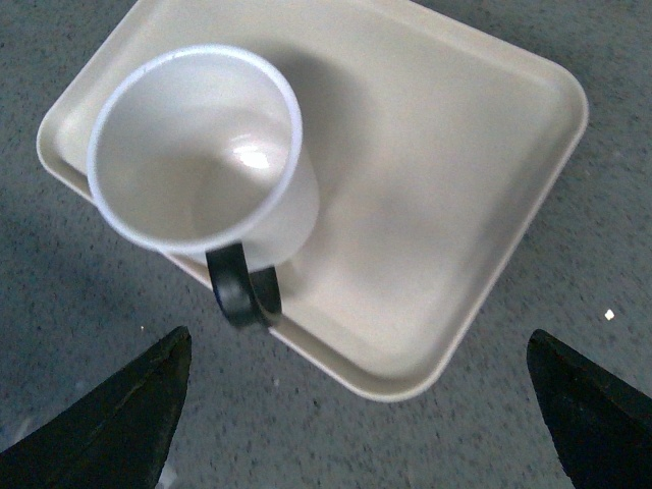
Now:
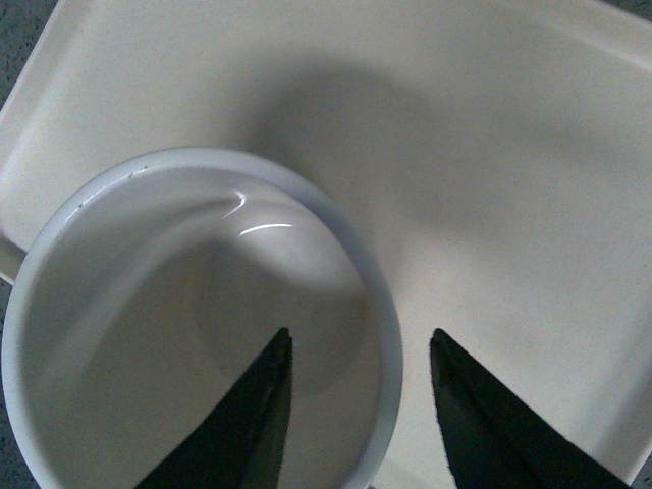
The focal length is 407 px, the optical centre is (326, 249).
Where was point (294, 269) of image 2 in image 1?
[264, 177]
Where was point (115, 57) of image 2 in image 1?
[155, 50]
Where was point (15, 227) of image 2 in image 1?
[73, 155]
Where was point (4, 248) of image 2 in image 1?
[63, 167]
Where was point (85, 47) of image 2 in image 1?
[136, 44]
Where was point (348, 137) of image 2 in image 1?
[305, 97]
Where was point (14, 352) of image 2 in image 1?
[101, 141]
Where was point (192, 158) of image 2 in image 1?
[205, 48]
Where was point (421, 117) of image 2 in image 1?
[351, 86]
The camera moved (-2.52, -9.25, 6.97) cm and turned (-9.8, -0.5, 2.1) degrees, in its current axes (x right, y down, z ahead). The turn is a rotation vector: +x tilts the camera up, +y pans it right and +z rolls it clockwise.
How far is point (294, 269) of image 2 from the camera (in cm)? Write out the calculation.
In image 1: (264, 177)
Lens distortion: small
Without the rotation = (264, 177) rotated by (9.8, 0.5, -2.1) degrees = (261, 105)
Disparity in y = 105 - 269 = -164 px
Pixels from centre = 105 - 249 = -144 px
Depth = (focal length * move down - pixels from centre * move ahead) / disparity = (407 * (-9.25) - (-144) * 6.97) / (-164) = (-3764.75 - (-1003.68)) / (-164) = -2761.07 / (-164) = 16.8 cm
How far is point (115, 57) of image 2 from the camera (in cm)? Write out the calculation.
In image 1: (155, 50)
Lens distortion: small
Without the rotation = (155, 50) rotated by (9.8, 0.5, -2.1) degrees = (132, -37)
Disparity in y = -37 - 57 = -94 px
Pixels from centre = -37 - 249 = -286 px
Depth = (focal length * move down - pixels from centre * move ahead) / disparity = (407 * (-9.25) - (-286) * 6.97) / (-94) = (-3764.75 - (-1993.42)) / (-94) = -1771.33 / (-94) = 18.8 cm
